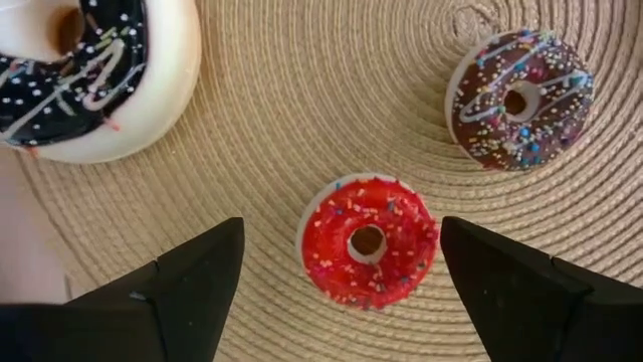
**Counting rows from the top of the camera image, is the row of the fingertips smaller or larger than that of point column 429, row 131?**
larger

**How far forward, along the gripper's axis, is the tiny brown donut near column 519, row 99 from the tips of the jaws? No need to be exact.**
about 1 inch

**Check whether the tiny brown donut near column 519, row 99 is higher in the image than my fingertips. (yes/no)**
yes

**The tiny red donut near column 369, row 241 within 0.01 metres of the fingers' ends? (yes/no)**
no

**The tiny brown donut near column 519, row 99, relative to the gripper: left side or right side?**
right

